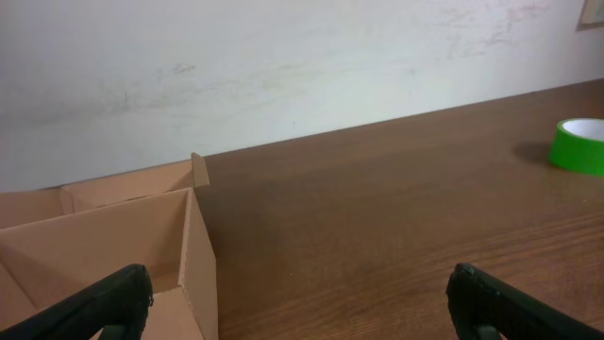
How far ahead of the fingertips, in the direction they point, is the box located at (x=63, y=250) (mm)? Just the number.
168
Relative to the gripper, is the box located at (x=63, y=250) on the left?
yes
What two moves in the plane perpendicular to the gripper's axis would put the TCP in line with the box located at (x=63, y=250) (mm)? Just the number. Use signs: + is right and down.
(-242, 135)
